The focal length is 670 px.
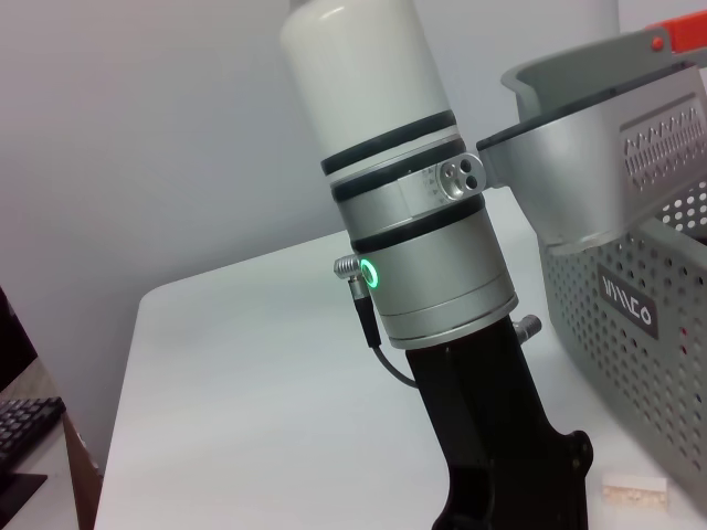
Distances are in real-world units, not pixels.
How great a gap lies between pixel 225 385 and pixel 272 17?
0.388 metres

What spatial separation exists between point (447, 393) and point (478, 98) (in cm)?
58.0

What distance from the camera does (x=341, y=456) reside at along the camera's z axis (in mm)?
440

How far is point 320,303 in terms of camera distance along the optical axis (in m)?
0.629

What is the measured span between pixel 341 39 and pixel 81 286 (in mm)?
628

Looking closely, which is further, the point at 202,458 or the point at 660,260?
the point at 202,458

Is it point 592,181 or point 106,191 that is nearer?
point 592,181

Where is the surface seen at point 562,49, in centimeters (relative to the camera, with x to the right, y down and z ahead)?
(22.8, -24.8, 76.0)

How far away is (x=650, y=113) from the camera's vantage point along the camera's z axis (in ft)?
0.812

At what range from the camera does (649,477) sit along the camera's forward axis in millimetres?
361

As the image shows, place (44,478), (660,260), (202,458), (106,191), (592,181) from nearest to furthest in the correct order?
(592,181)
(660,260)
(202,458)
(106,191)
(44,478)

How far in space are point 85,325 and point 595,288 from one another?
2.039ft

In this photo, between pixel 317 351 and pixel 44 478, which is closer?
pixel 317 351

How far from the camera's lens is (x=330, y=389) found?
19.99 inches

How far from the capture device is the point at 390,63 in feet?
0.800

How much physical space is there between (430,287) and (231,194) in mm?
539

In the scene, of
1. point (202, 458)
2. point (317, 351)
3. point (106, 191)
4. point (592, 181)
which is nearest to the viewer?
point (592, 181)

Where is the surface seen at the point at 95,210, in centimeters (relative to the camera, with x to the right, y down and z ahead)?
(-29.0, -6.4, 74.1)

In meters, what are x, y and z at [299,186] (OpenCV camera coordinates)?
(-0.069, -0.095, 0.766)

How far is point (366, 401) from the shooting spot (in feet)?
1.588

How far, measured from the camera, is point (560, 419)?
0.422 metres

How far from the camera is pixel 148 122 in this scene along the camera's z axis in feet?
2.329

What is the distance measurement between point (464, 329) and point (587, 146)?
0.079 metres
